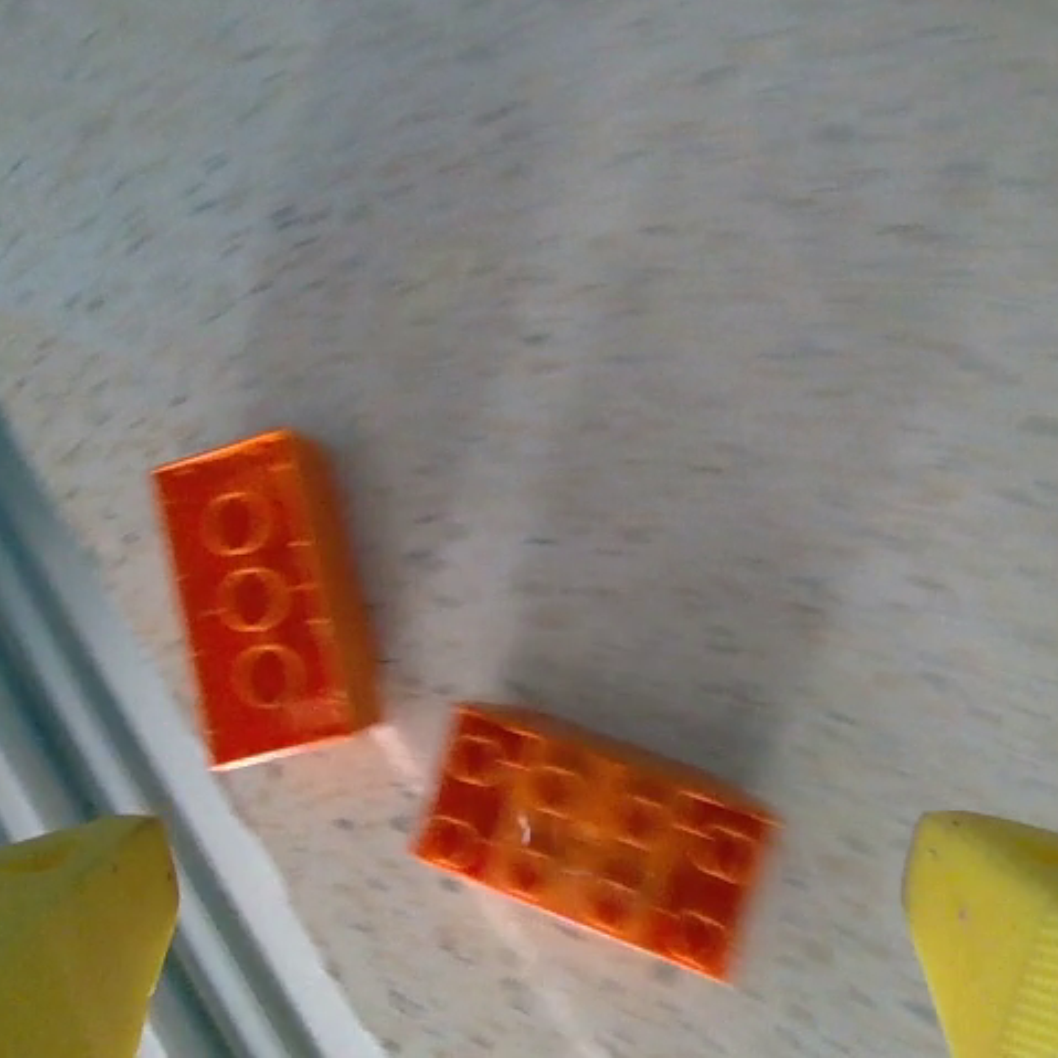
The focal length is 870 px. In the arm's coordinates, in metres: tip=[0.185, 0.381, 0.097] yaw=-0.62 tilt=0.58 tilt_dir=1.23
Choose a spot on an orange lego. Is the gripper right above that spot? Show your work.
Orange lego: pixel (268, 584)
Spot straight below the gripper: (602, 756)
Offset right in the picture ~ -0.067 m
Offset up in the picture ~ 0.033 m
Picture right, in the arm's axes = (cos(yaw), sin(yaw)) = (cos(-0.62), sin(-0.62)) = (0.814, -0.581)
Picture up, in the arm's axes = (-sin(yaw), cos(yaw)) = (0.581, 0.814)
Move = offset right * picture right + offset up * picture up = -0.067 * (0.814, -0.581) + 0.033 * (0.581, 0.814) = (-0.035, 0.066) m
Goal = tip + move = (0.185, 0.381) + (-0.035, 0.066) = (0.150, 0.447) m
Distance to move = sqrt((-0.035)**2 + 0.066**2) = 0.075 m
Lined up (within 0.02 m)? 0.075 >= 0.02, so no
